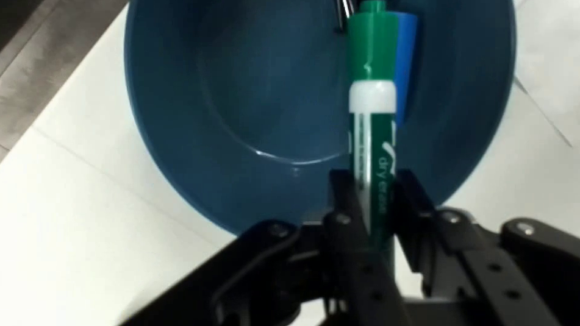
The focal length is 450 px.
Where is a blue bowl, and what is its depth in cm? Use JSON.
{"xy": [237, 68], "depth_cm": 24.4}
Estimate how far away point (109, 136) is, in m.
0.243
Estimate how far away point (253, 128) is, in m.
0.253
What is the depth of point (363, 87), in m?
0.160
